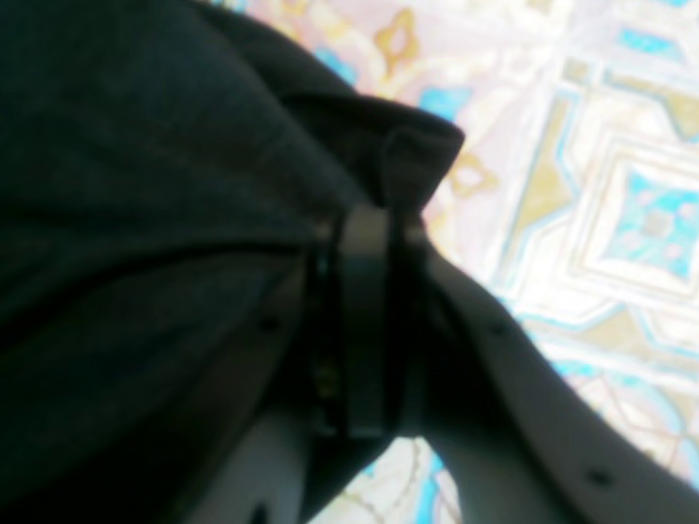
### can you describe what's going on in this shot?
a dark, folded piece of cloth fills most of the left side, with blurry dark gripper parts in front of it near the bottom. behind it is a pale surface with a decorative pattern in blue, tan and pink.

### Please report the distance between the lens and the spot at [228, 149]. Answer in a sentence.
It's roughly 148 mm from the lens.

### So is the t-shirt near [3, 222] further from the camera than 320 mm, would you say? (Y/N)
N

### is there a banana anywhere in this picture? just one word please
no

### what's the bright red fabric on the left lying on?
the fabric is actually black or very dark, and it's lying on a pale patterned surface.

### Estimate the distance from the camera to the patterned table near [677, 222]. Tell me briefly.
154 mm, roughly.

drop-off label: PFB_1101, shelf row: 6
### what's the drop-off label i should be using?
PFB_1101

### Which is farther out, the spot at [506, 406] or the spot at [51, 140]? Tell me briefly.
The spot at [51, 140], by depth.

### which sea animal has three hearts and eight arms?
an octopus has three hearts and eight arms.

